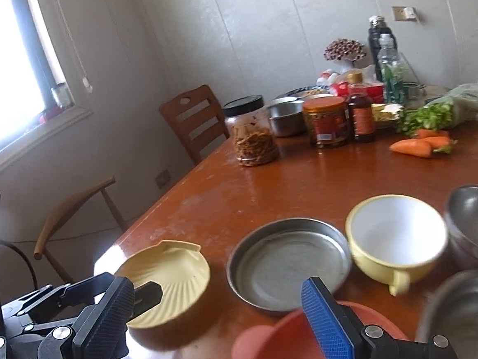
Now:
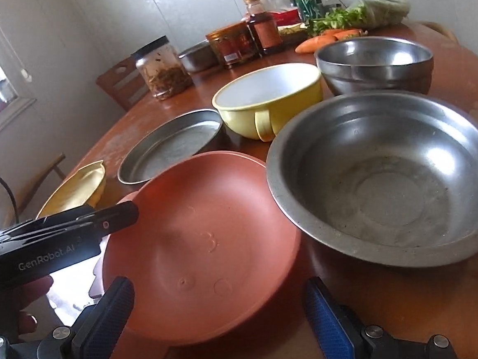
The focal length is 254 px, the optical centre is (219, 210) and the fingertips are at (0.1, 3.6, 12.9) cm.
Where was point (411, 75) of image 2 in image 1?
out of view
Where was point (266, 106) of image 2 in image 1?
[407, 269]
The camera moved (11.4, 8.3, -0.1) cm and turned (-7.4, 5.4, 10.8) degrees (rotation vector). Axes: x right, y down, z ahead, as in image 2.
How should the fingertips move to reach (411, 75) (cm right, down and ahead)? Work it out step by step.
Same point in image 1: out of view, so can't triangulate
Depth ≈ 13.1 cm
Right of the camera ≈ 14.7 cm
Down from the camera ≈ -10.4 cm
Offset = (right, down, depth) − fingertips = (14.7, -10.4, 13.1) − (0.1, 3.6, 12.9) = (14.6, -14.0, 0.2) cm
Between the fingers? no
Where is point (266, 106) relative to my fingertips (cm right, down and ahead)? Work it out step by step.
Same point in image 1: (407, 269)
Lens distortion: too large to triangulate
Depth ≈ 19.2 cm
Right of the camera ≈ 3.8 cm
Down from the camera ≈ -8.5 cm
Offset = (right, down, depth) − fingertips = (3.8, -8.5, 19.2) − (0.1, 3.6, 12.9) = (3.7, -12.1, 6.3) cm
Between the fingers? no
